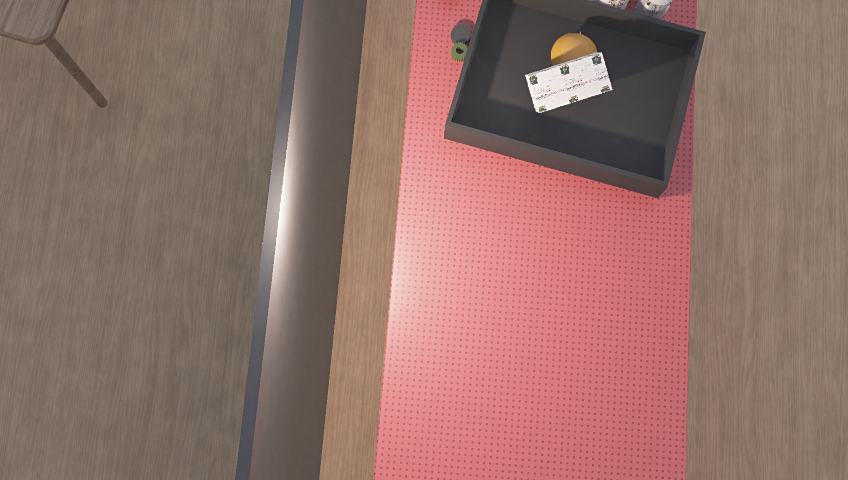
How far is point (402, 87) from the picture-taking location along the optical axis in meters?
2.780

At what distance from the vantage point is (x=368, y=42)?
2.808 metres

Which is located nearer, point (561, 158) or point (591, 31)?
point (561, 158)

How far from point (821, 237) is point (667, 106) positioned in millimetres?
1027

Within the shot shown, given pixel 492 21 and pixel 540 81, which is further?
pixel 492 21

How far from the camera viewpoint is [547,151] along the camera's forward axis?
1.796 metres

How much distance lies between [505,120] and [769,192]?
113.7 cm

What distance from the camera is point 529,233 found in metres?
1.841

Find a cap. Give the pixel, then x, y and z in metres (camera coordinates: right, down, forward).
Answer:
[460, 34], at (0.067, -0.380, 1.910)

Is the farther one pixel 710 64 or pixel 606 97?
pixel 710 64

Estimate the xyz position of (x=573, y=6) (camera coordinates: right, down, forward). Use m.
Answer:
(0.272, -0.425, 1.880)

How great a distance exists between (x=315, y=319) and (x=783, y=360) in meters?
1.234

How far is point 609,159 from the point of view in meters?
1.869

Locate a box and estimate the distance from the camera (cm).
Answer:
(568,82), 177.0 cm

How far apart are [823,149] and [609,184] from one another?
1161 mm

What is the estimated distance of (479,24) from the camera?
184.7cm

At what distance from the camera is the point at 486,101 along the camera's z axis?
1892mm

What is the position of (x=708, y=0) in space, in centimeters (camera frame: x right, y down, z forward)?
(78.2, -65.8, 284.2)

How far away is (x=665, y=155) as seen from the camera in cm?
184.9
